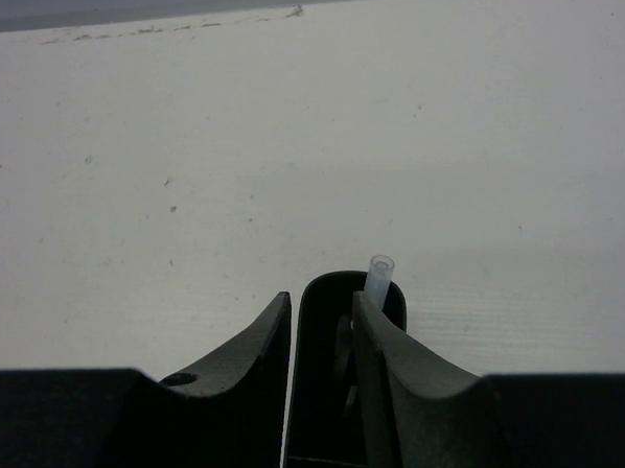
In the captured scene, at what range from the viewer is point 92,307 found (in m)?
0.34

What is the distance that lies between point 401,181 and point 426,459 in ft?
0.91

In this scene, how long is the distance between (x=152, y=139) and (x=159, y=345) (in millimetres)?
185

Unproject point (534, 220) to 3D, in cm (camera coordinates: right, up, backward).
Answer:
(15.8, 0.9, -28.6)

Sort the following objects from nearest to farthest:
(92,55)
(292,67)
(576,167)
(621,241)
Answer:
(621,241) < (576,167) < (292,67) < (92,55)

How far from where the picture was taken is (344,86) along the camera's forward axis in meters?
0.35

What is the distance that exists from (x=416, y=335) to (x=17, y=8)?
0.56 metres

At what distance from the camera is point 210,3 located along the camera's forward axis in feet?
1.41

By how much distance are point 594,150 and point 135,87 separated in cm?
40.1

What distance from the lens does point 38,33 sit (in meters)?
0.46

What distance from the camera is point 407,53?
35.2cm

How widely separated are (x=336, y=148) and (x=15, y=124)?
1.089 ft

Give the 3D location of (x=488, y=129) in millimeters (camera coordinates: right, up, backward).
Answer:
(136, 81, -315)

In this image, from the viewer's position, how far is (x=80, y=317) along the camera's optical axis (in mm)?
338

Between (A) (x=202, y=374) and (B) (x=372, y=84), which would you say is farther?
(B) (x=372, y=84)

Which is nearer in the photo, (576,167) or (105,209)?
(576,167)

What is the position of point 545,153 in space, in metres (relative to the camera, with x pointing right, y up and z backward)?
(0.173, 0.060, -0.299)

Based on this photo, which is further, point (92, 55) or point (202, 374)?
point (92, 55)

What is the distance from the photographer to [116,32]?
434mm

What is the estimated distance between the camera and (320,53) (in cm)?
37.0

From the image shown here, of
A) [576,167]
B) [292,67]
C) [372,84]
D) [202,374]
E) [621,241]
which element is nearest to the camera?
[202,374]

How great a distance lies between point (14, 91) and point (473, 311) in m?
0.49

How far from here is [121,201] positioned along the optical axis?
1.198 ft
